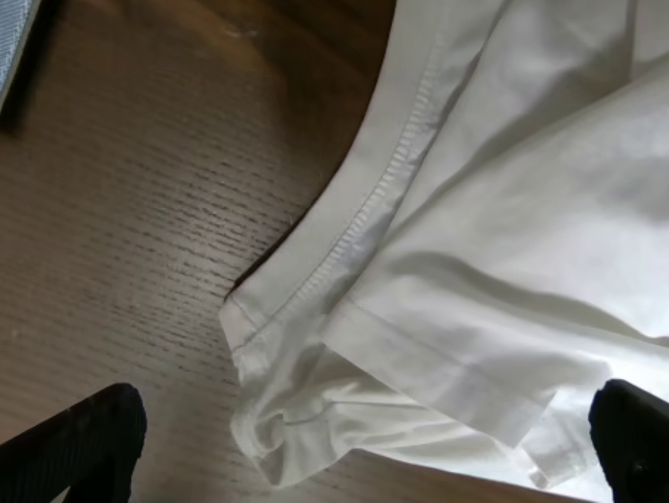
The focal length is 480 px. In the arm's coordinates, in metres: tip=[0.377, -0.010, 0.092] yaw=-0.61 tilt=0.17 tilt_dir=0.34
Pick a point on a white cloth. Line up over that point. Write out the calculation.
White cloth: pixel (563, 236)
Where the gripper would land: (343, 244)
Gap right in the image ~ 0.084 m
Gap up in the image ~ 0.006 m
Image right, in the arm's axes = (cos(yaw), sin(yaw)) = (cos(-0.61), sin(-0.61)) = (0.820, -0.573)
Image up, in the arm's axes = (-sin(yaw), cos(yaw)) = (0.573, 0.820)
Move = gap right * image right + gap up * image up = 0.084 * (0.820, -0.573) + 0.006 * (0.573, 0.820) = (0.072, -0.043) m
Target = tip + move = (0.377, -0.010) + (0.072, -0.043) = (0.449, -0.053) m
Length of the move = sqrt(0.072**2 + (-0.043)**2) = 0.084 m
Lined up already (within 0.02 m)? 0.084 >= 0.02, so no
